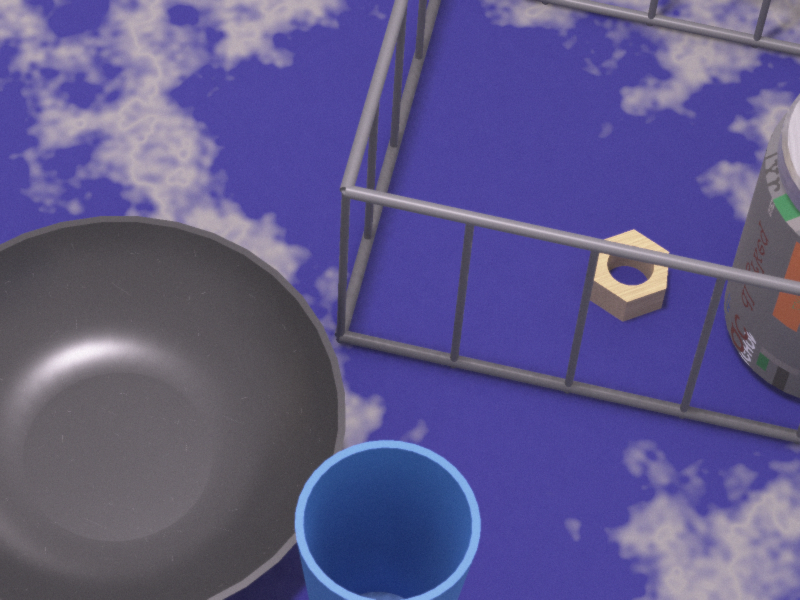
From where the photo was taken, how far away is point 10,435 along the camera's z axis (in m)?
1.04

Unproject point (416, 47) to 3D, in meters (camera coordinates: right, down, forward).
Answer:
(0.007, -0.114, 1.141)

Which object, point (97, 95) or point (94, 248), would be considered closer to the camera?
point (94, 248)

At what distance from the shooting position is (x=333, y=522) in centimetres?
95.5

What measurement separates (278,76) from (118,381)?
0.17 meters

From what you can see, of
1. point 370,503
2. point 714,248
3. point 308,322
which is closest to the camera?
point 370,503

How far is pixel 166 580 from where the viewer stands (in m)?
1.00

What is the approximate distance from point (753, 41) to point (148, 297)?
0.31 meters

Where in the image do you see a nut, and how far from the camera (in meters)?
[628,295], 1.075 meters

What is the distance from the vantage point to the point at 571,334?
3.556 feet

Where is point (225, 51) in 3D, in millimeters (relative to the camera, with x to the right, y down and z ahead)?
(-80, -114, 1153)

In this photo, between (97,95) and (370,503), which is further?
(97,95)

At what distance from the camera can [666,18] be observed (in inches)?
45.88

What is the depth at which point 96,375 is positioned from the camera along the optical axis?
41.72 inches

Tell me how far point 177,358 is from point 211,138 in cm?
11.6

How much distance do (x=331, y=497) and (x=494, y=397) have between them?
14.6 centimetres

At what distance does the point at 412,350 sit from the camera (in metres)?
1.07

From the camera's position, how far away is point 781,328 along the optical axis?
1.03 m
